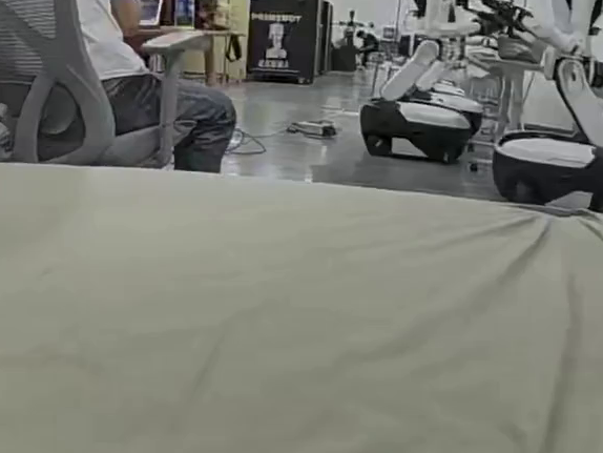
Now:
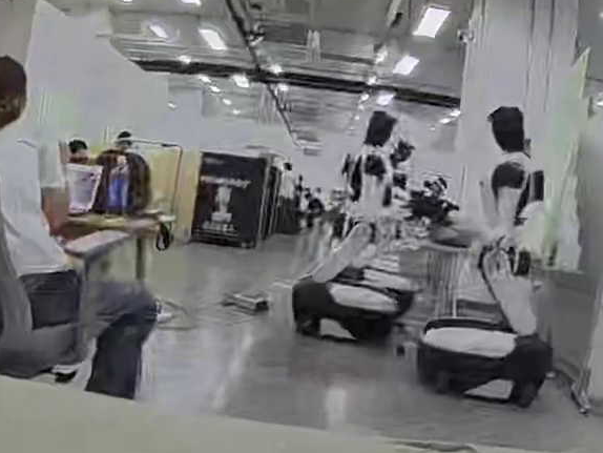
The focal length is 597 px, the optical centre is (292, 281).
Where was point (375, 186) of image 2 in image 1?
[440, 1]
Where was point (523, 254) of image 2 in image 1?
[597, 66]
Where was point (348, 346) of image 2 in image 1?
[420, 164]
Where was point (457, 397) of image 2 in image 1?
[536, 210]
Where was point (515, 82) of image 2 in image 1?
out of view
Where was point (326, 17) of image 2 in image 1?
out of view
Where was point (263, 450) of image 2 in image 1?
[380, 207]
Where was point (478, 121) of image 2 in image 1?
out of view
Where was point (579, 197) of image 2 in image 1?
out of view
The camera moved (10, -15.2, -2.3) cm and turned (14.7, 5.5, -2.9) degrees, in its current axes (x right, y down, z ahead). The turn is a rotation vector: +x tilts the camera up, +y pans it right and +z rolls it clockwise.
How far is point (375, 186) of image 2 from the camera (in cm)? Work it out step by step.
Match in image 1: (440, 1)
Lens distortion: too large to triangulate
Estimated depth ≈ 374.9 cm
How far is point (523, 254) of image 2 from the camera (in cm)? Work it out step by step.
Match in image 1: (597, 66)
Lens distortion: too large to triangulate
Estimated depth ≈ 308.2 cm
